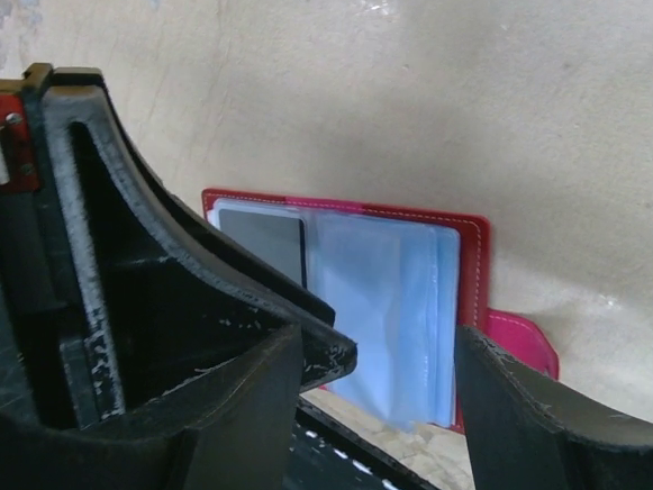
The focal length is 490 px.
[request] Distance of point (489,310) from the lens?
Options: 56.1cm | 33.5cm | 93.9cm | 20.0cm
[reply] 20.0cm
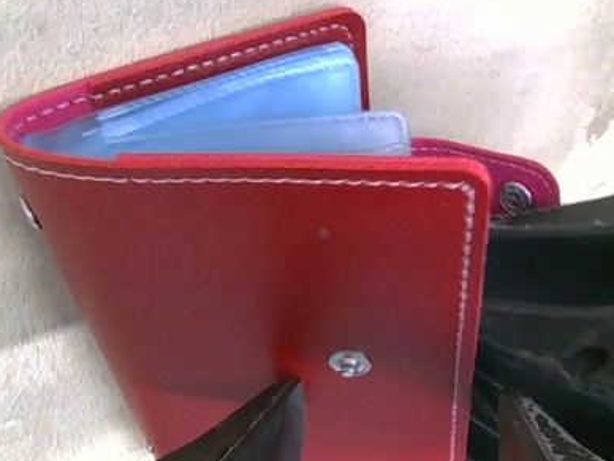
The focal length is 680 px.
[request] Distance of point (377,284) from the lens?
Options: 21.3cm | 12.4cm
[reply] 12.4cm
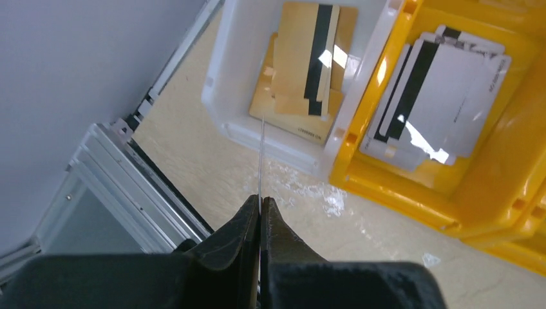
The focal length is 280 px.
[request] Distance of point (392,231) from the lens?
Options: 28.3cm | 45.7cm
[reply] 28.3cm
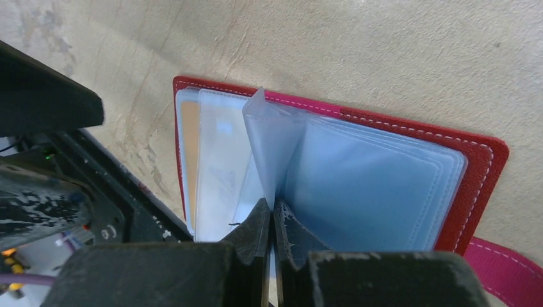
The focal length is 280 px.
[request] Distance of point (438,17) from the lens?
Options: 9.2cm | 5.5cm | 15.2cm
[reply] 9.2cm
